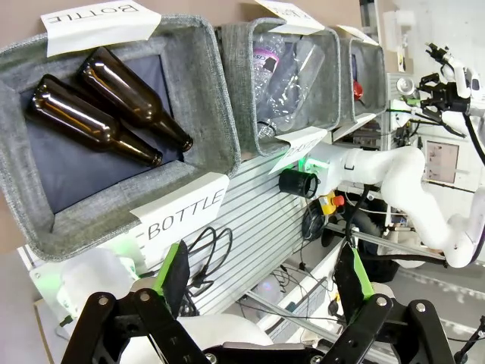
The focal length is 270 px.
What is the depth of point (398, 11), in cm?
153.2
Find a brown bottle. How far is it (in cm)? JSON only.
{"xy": [103, 72], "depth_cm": 27.8}
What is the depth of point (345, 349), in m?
0.07
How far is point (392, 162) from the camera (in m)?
0.74
